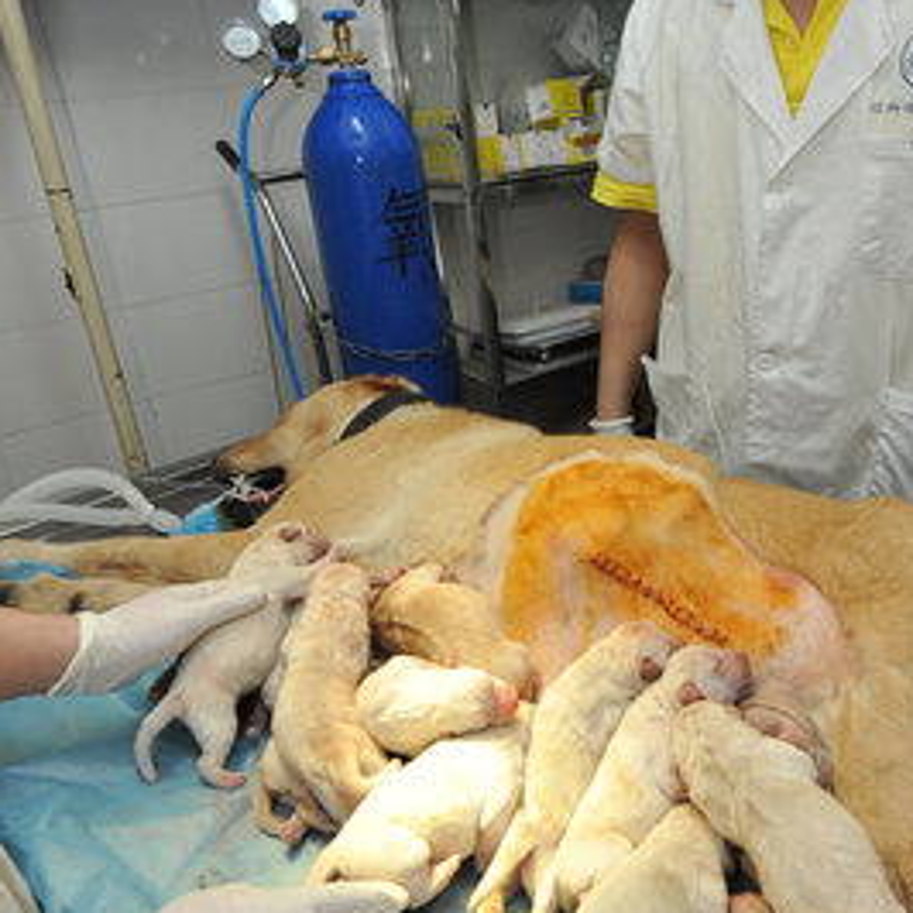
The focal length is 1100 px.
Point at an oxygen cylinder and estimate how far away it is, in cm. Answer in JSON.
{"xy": [375, 231], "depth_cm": 158.3}
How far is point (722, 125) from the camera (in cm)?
108.3
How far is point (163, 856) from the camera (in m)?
0.778
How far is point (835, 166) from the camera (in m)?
1.029
